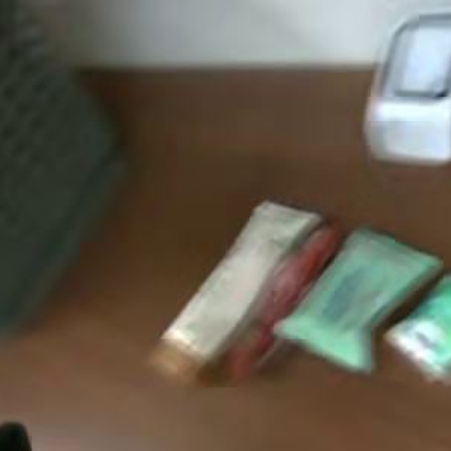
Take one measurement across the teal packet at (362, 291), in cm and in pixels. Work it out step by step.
Physical size ~ 12.7 cm
Endpoints: (318, 354), (398, 242)
Apparent size = sqrt((398 - 318)**2 + (354 - 242)**2) = 138 px
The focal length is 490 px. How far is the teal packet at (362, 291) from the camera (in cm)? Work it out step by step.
Depth = focal length * physical size / apparent size = 490 * 12.7 / 138 = 45.1 cm
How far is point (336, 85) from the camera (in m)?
0.633
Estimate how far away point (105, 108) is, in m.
0.848
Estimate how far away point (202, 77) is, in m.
0.771
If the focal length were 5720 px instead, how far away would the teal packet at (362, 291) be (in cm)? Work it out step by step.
Depth = focal length * physical size / apparent size = 5720 * 12.7 / 138 = 526.4 cm
